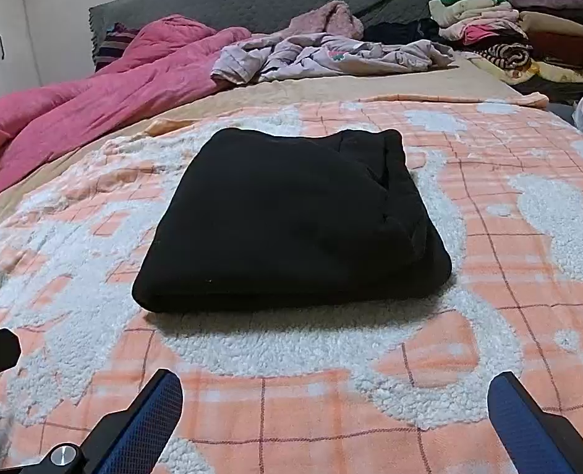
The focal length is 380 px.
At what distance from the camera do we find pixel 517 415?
3.06 inches

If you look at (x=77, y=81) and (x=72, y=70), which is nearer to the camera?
(x=77, y=81)

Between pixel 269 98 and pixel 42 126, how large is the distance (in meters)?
0.68

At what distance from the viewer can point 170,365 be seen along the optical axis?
22.1 cm

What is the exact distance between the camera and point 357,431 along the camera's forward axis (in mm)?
167

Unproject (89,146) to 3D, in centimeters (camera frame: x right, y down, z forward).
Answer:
(-53.3, -24.2, 87.6)

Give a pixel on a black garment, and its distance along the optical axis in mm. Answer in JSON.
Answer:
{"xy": [295, 223], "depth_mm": 242}

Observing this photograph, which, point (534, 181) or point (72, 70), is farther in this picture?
point (72, 70)

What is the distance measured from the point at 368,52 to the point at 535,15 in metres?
1.00

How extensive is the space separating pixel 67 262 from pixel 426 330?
35.4 centimetres

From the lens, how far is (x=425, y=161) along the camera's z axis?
0.41 meters

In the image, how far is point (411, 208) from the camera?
24.2cm

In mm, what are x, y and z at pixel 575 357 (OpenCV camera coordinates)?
(160, 66, 163)

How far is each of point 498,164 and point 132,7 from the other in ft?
7.93

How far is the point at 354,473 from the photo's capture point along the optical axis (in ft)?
0.49

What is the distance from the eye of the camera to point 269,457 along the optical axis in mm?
164

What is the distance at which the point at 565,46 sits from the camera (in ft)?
4.01

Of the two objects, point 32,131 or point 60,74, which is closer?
point 32,131
